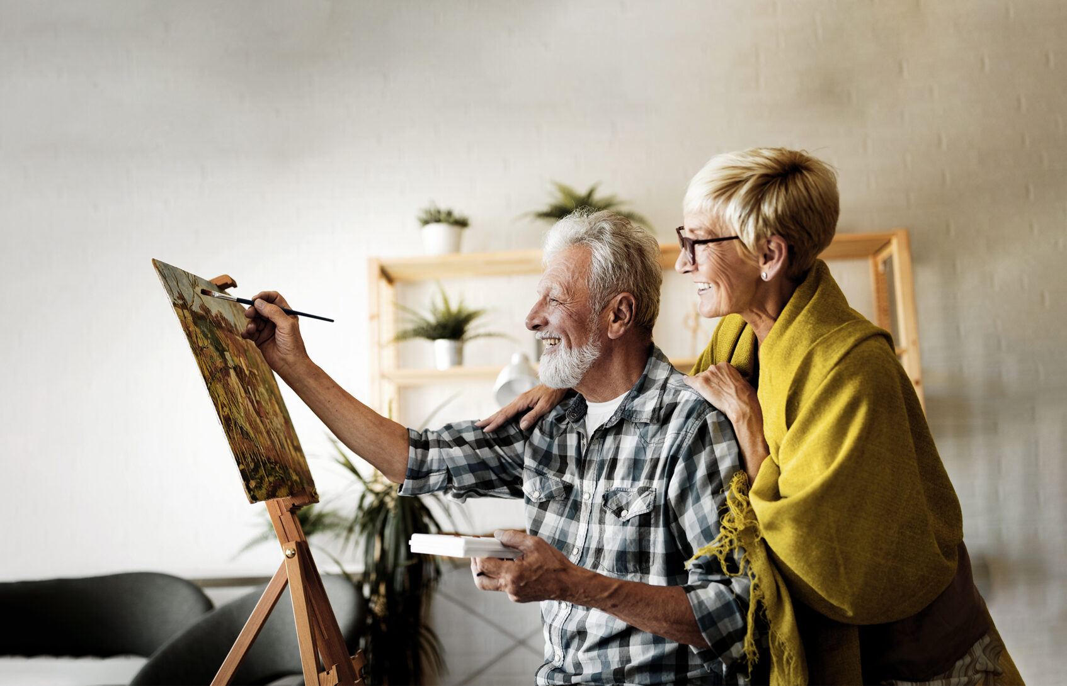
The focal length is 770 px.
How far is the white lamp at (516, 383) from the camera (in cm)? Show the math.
Opposite edges: (495, 398), (536, 371)
Physical size ≈ 17.8 cm
Apparent size = √((536 − 495)² + (398 − 371)²) = 49 px
Depth = focal length × physical size / apparent size = 770 × 17.8 / 49 = 279.7 cm
